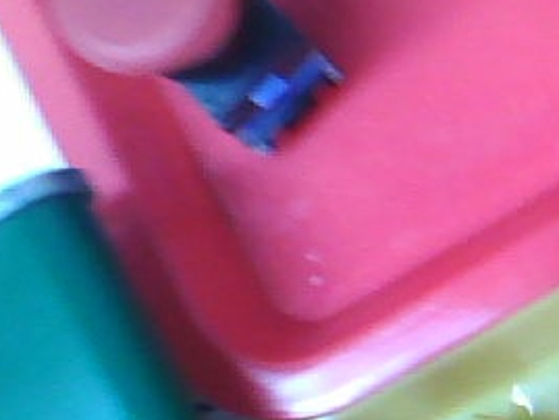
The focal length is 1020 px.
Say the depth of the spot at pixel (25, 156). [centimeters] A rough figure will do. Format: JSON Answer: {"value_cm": 29}
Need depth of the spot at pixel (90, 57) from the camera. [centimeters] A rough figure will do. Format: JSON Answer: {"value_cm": 20}
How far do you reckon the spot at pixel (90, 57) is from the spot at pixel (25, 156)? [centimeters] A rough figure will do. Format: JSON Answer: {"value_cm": 10}
